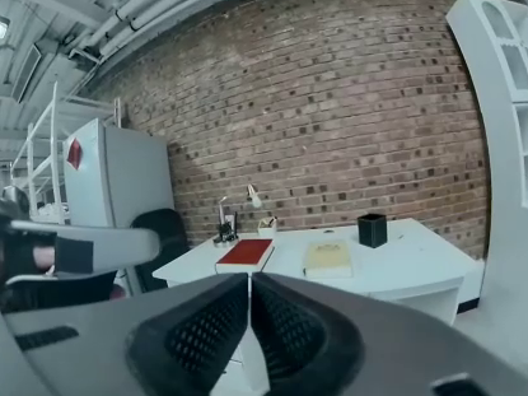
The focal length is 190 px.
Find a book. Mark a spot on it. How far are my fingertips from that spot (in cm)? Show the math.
Where the fingertips would meet: pixel (236, 268), depth: about 10.7 cm
Book: pixel (248, 255), depth: about 72.3 cm
Ahead = object depth - fingertip depth = 72.3 - 10.7 = 61.6 cm
Right of the fingertips: about 0.8 cm
Down from the fingertips: about 24.8 cm
Distance = sqrt(ahead^2 + right^2 + down^2) = sqrt(61.6^2 + 0.8^2 + 24.8^2) = 66.4 cm
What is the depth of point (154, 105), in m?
1.45
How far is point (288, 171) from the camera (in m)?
1.11
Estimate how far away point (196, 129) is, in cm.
131.0
